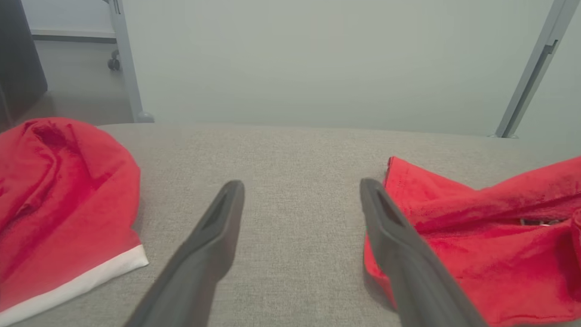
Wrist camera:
Operator: How long would a straight line from the garment @ <491, 250> to the spot at <5, 72> be (cm)? Roughly is fine. Leave out the unit.
Robot: 170
Operator: So is the spot at <100, 1> further from the camera than 100 cm, would you say?
Robot: Yep
Operator: How far back from the lens is the garment @ <491, 250> (cm)? Roughly is fine. Leave out the unit.
Robot: 23
Operator: camera to the spot at <435, 149> distance pls
Use cm. Roughly is fine. Leave out the unit.
Robot: 40
Operator: Is the camera more than 30 cm away from the spot at <110, 170>?
Robot: Nope
